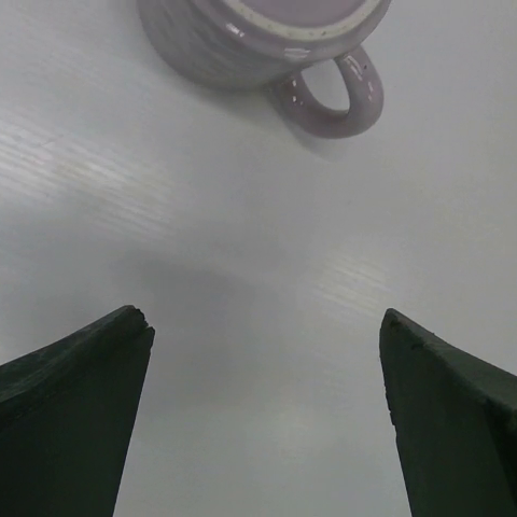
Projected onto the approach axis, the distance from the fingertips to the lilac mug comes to 8.8 cm.
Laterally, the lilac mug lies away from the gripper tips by 1.1 cm left.
